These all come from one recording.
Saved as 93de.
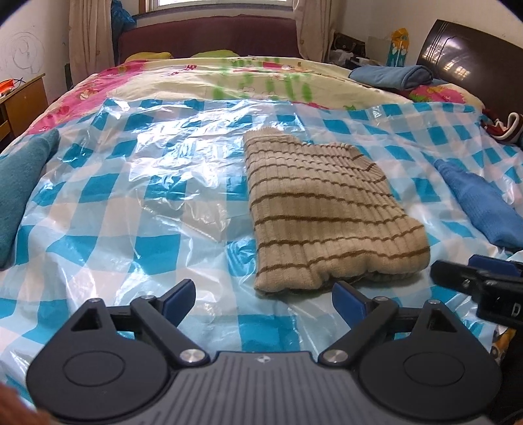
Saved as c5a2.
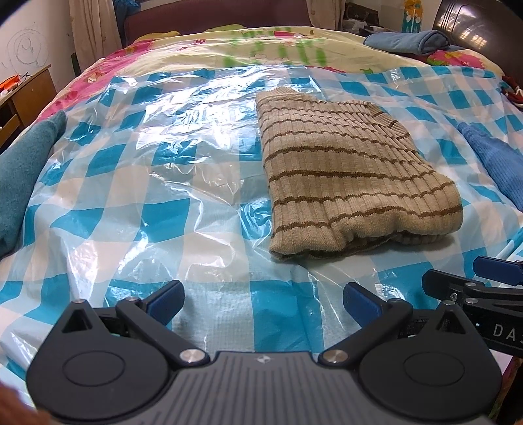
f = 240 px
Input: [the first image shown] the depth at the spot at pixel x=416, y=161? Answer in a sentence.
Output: The distance between the lens and the spot at pixel x=416, y=161 is 431 mm.
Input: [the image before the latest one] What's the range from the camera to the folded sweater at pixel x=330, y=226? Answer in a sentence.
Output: The depth of the folded sweater at pixel x=330, y=226 is 245 mm.
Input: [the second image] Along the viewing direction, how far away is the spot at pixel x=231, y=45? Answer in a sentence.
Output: As far as I can tell, the spot at pixel x=231, y=45 is 584 mm from the camera.
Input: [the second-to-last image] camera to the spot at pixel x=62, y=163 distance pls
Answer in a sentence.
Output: The camera is separated from the spot at pixel x=62, y=163 by 321 mm.
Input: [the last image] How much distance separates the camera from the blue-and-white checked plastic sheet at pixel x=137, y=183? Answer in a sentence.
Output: Measured from the camera, the blue-and-white checked plastic sheet at pixel x=137, y=183 is 260 mm away.
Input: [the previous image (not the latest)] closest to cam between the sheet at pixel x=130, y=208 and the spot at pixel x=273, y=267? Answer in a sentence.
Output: Between the spot at pixel x=273, y=267 and the sheet at pixel x=130, y=208, the nearer to the camera turns out to be the spot at pixel x=273, y=267.
